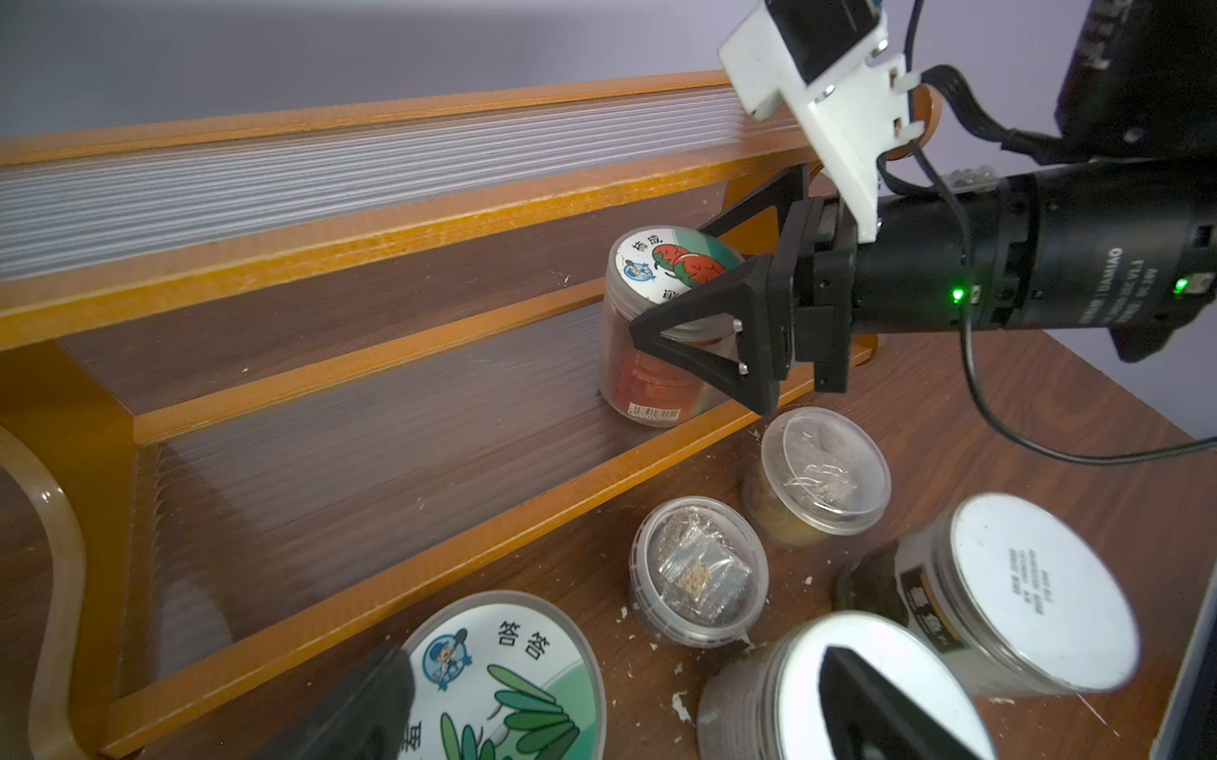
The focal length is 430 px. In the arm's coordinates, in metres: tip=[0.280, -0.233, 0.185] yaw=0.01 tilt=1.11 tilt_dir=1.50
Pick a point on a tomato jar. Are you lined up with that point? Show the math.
Tomato jar: at (641, 381)
Spot straight below the gripper: (574, 683)
Error right in the picture ≈ 0.034 m
Error up in the picture ≈ 0.146 m
Picture right, in the arm's axes = (cos(yaw), sin(yaw)) = (cos(0.01), sin(0.01)) = (1.000, 0.010)
Picture up, in the arm's axes = (-sin(yaw), cos(yaw)) = (-0.010, 1.000)
Move = error right * picture right + error up * picture up = 0.034 * (1.000, 0.010) + 0.146 * (-0.010, 1.000) = (0.033, 0.146) m
New position = tip + move = (0.280, -0.233) + (0.033, 0.146) = (0.313, -0.087) m
Distance to move = sqrt(0.033^2 + 0.146^2) = 0.150 m
Lined up (within 0.02 m)? 0.150 >= 0.02, so no
